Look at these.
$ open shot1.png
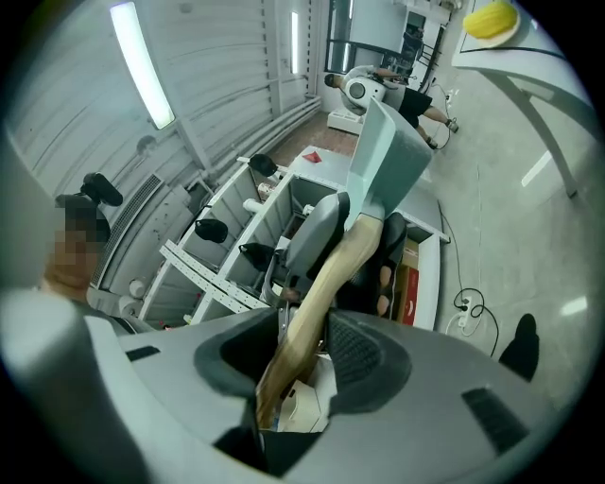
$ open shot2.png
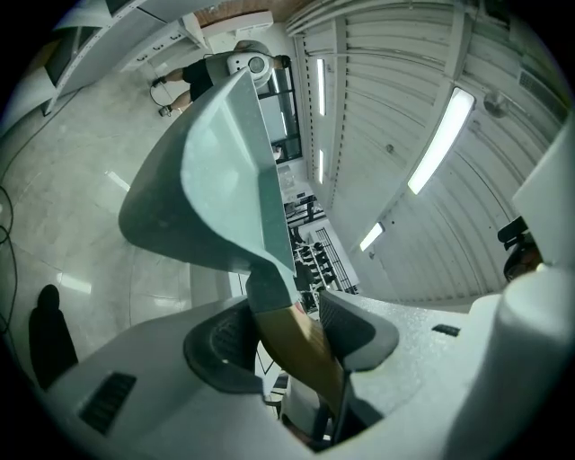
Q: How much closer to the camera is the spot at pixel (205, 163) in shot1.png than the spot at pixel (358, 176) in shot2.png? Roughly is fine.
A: 137 cm
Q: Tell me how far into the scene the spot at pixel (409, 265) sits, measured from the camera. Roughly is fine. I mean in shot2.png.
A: roughly 202 cm
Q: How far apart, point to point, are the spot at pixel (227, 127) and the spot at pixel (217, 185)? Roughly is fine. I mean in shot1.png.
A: roughly 98 cm
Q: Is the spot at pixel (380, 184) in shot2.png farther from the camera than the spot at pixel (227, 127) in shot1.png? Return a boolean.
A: true
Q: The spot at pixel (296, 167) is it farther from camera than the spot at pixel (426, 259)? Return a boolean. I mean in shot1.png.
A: true
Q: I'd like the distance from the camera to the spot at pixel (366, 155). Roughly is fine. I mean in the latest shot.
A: roughly 225 cm
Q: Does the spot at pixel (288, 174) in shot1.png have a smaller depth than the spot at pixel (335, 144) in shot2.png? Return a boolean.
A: true
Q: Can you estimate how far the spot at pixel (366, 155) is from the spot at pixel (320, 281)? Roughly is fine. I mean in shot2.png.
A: roughly 322 cm
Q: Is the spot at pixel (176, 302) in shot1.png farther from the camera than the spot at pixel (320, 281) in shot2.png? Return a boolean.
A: false
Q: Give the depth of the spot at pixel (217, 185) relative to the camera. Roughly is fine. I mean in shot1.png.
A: roughly 158 cm
